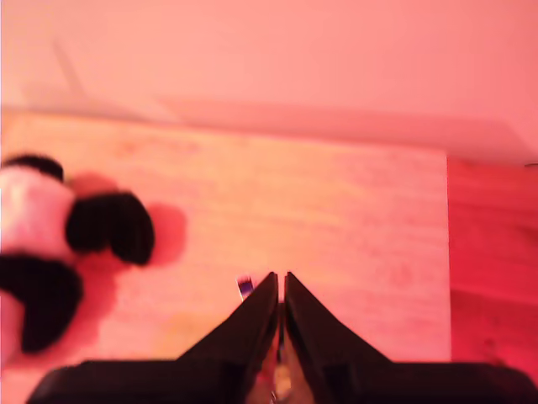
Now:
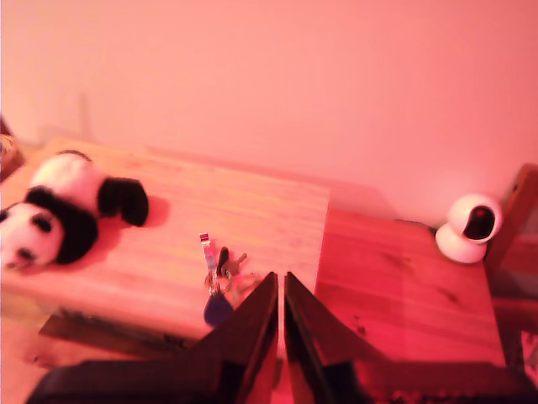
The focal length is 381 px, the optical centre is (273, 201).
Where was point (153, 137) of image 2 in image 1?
[159, 85]
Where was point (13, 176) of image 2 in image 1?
out of view
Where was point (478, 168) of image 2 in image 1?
out of view
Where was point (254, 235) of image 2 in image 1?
[326, 266]
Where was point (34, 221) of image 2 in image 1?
out of view
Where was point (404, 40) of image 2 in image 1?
out of view
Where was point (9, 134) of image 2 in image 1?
out of view
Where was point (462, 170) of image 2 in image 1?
out of view
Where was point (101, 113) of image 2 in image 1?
[82, 60]
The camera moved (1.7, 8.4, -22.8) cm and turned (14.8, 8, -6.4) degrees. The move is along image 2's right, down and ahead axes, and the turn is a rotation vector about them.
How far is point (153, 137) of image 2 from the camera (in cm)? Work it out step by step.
Same point in image 1: (159, 85)
Lens distortion: small
Without the rotation = (159, 85) rotated by (-14.8, -8, 6.4) degrees = (114, 169)
Shift in x = 114 − 153 = -39 px
Pixels from centre = 114 − 273 = -159 px
Depth = (focal length × move right − pixels from centre × move ahead) / shift = (381 × 1.7 − (-159) × (-22.8)) / (-39) = (647.7 − 3625.2) / (-39) = -2977.5 / (-39) = 76.3 cm
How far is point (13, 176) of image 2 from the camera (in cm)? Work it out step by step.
Same point in image 1: out of view, so can't triangulate
Estimated depth ≈ 57.0 cm
